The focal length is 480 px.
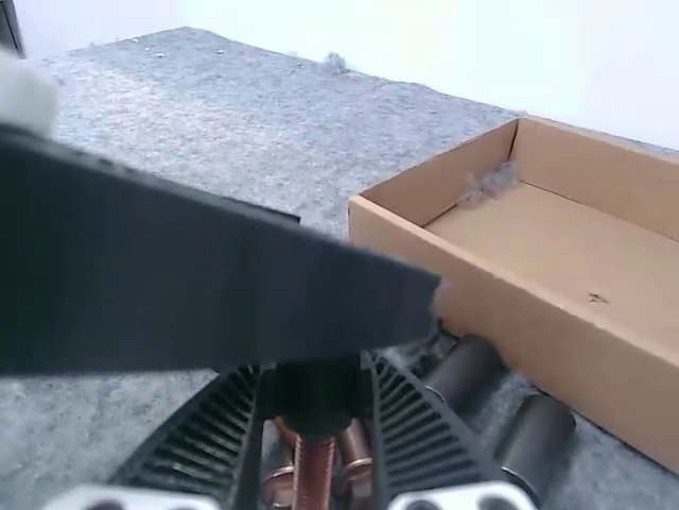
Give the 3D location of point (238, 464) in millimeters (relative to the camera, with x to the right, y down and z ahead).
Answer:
(-17, 37, 84)

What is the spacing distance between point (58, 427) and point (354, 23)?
50.2 centimetres

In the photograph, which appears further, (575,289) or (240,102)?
(240,102)

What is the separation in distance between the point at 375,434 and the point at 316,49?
57.5 cm

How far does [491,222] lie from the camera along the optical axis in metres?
0.299

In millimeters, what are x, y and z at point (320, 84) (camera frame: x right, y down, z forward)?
(-15, -176, 510)

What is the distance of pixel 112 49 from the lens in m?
0.629

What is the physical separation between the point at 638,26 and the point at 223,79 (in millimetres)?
390

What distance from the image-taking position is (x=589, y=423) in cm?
18.0

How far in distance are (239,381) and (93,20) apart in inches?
36.59

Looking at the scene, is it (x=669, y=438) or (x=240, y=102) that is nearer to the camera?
(x=669, y=438)

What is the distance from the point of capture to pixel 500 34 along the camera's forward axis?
0.450m

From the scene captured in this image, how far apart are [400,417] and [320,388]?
2.6 cm

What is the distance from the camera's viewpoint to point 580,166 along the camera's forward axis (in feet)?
1.001

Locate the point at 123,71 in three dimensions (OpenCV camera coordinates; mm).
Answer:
(-241, -204, 550)

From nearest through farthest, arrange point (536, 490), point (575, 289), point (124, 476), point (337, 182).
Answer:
point (124, 476) → point (536, 490) → point (575, 289) → point (337, 182)

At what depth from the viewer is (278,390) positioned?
0.120 m

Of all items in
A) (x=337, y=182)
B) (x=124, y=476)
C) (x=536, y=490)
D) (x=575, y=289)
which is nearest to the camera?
(x=124, y=476)

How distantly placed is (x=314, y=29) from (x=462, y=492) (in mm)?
593

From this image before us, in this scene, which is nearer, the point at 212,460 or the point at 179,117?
the point at 212,460

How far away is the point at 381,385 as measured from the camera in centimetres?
10.6

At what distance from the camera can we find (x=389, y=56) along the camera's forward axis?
21.07 inches

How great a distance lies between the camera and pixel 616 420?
171 millimetres
